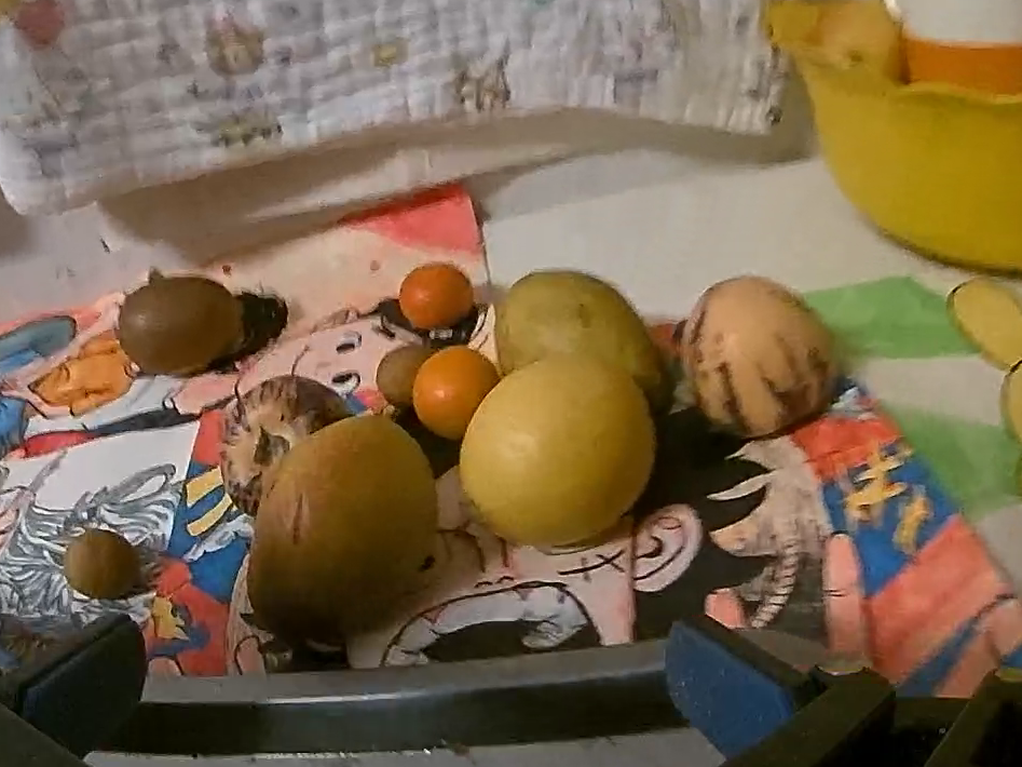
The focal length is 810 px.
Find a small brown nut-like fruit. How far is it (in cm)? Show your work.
Location: (101, 562)
Endpoints: (103, 529), (103, 599)
Span in pixels = 599 − 529 = 70 px
True span ≈ 2.6 cm
Depth = focal length × true span / span in pixels = 810 × 2.6 / 70 = 30.1 cm
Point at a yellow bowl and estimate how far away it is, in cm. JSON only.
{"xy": [979, 167], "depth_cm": 24.9}
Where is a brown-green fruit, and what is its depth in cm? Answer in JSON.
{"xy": [342, 540], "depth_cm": 22.9}
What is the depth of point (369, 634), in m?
0.25
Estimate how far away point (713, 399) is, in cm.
25.2
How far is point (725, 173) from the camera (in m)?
0.43
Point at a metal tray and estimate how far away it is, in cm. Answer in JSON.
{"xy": [396, 718], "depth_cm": 20.6}
